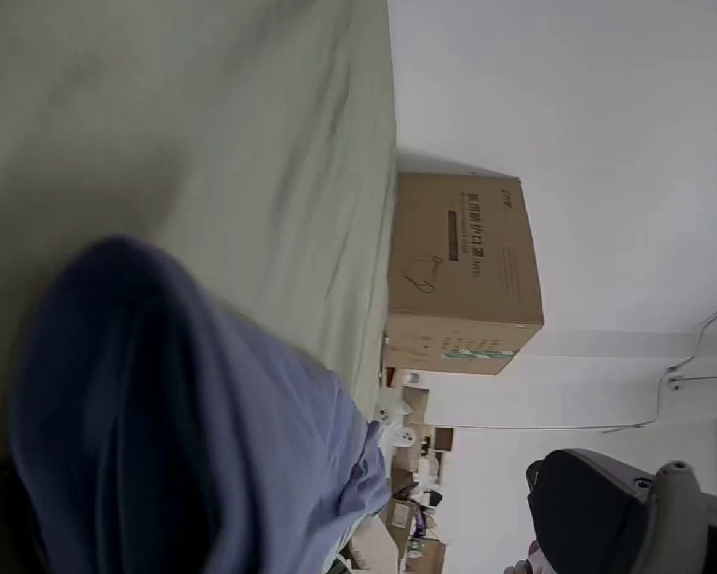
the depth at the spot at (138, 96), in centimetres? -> 7.9 cm or so.
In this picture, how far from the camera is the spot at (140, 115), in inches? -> That's 3.2 in.
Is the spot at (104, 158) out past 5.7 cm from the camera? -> Yes.
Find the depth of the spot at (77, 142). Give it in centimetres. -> About 6.2 cm from the camera.
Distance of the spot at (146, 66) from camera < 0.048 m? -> No.
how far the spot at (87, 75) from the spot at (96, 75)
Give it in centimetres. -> 0.3 cm or so.
